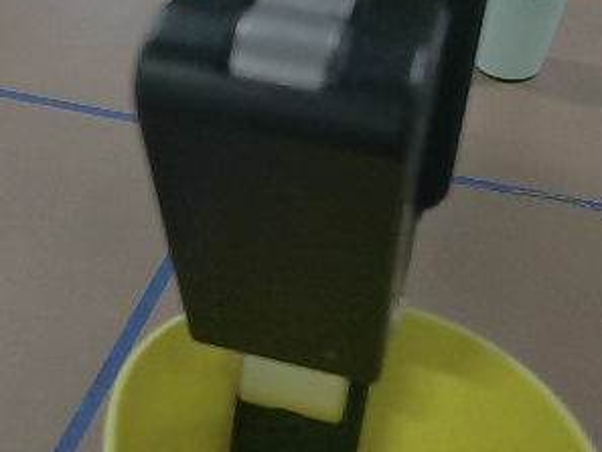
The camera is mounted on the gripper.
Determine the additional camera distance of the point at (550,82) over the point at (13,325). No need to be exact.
264 mm
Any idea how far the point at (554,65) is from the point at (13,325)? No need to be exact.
518 mm
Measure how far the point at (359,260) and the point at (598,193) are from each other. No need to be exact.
601 mm
